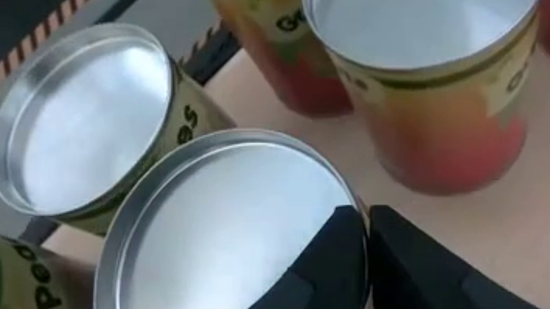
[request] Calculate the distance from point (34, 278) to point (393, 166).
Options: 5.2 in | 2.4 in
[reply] 5.2 in
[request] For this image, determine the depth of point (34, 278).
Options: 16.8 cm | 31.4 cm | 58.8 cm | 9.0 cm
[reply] 16.8 cm
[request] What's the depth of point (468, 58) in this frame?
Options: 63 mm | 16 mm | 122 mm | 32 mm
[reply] 122 mm
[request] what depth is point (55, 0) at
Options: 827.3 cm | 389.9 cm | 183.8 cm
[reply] 183.8 cm
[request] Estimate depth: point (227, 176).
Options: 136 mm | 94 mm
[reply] 136 mm
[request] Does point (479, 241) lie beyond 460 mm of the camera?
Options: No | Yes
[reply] No
